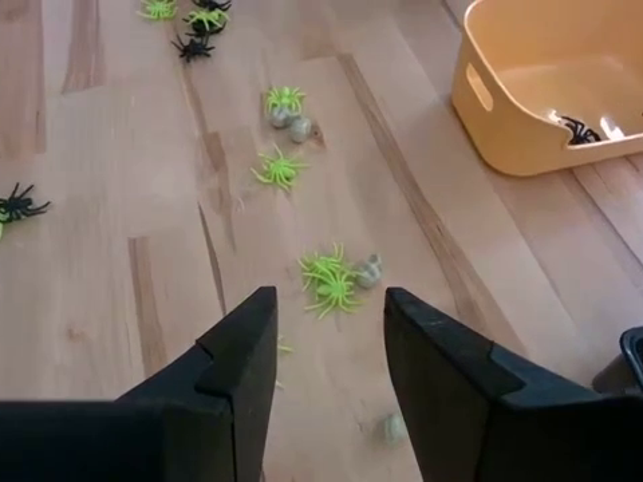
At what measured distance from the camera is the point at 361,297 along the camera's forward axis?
234 mm

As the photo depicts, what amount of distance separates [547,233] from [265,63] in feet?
0.714

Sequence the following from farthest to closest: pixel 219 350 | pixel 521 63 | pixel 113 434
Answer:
pixel 521 63 > pixel 219 350 > pixel 113 434

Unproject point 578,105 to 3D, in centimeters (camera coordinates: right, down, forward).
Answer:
(17.3, -9.2, 29.9)

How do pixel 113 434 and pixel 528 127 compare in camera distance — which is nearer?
pixel 113 434

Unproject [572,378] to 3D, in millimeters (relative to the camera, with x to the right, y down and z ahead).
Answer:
(124, 68, 221)

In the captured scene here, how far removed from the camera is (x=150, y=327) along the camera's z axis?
222 mm

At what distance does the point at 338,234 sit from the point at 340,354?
6.8cm

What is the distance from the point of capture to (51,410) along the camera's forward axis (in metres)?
0.034

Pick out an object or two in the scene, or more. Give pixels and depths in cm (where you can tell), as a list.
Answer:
- orange tray (516, 134): 23.7 cm
- black spider (576, 130)

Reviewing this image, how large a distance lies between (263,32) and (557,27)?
8.02 inches

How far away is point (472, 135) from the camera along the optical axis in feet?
0.911

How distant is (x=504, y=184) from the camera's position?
0.893 feet

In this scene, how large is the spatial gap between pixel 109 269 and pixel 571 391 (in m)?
0.230

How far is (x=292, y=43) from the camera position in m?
0.322

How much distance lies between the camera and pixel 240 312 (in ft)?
0.288

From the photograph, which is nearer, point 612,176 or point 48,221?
point 48,221

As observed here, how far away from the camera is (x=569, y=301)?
0.785 ft
